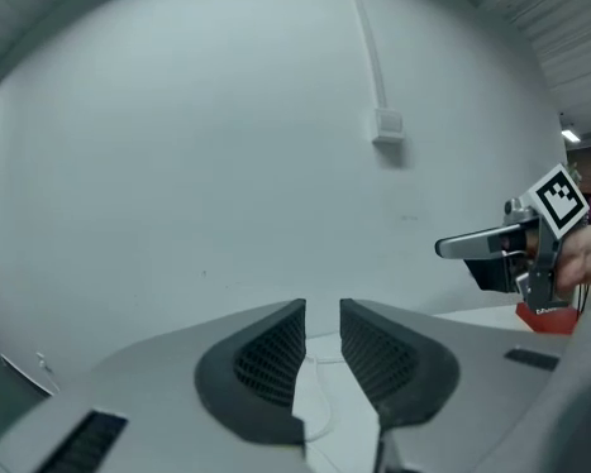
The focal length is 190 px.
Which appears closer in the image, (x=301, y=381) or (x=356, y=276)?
(x=301, y=381)

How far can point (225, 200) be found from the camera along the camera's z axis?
0.47 metres

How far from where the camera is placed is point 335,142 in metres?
0.46

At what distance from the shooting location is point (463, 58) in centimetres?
42.4

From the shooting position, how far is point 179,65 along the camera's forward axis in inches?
15.46

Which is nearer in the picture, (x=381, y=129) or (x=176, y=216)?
(x=381, y=129)

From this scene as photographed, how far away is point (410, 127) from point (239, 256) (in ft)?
2.06

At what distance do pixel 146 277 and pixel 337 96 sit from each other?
747 mm

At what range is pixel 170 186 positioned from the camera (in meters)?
0.45

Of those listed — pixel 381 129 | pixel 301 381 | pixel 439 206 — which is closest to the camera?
pixel 301 381

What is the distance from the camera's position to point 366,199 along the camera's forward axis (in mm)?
489

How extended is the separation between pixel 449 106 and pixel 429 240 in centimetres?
50.3

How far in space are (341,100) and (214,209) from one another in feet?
1.50

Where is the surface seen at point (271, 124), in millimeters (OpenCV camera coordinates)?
(-68, -289, 444)

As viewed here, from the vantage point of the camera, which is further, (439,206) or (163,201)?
(439,206)

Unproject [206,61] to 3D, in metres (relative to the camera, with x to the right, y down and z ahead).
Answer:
(-0.277, -0.497, 0.398)

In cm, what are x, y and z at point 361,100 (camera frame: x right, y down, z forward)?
(18.6, -39.1, 44.5)

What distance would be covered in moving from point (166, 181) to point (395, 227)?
64.5cm

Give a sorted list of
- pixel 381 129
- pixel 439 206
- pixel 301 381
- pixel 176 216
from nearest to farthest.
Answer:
pixel 301 381 < pixel 381 129 < pixel 176 216 < pixel 439 206

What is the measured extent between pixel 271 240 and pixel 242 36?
63.0 cm

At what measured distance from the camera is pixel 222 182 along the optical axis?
46.0 centimetres

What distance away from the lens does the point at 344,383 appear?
35.7 cm

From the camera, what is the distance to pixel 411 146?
0.47 meters
